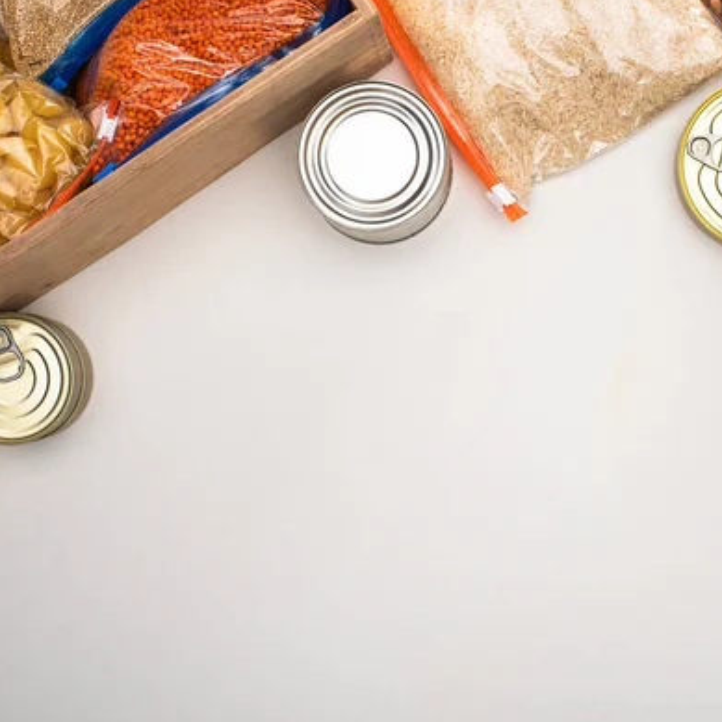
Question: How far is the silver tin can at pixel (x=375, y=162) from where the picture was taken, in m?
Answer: roughly 0.706 m

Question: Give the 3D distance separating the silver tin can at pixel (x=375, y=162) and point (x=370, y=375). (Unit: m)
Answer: roughly 0.123 m

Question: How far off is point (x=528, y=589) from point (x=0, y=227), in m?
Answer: roughly 0.344 m

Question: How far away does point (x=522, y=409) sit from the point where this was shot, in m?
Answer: roughly 0.745 m

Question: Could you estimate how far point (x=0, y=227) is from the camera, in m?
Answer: roughly 0.688 m

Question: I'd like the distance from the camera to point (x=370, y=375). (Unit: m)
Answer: roughly 0.750 m

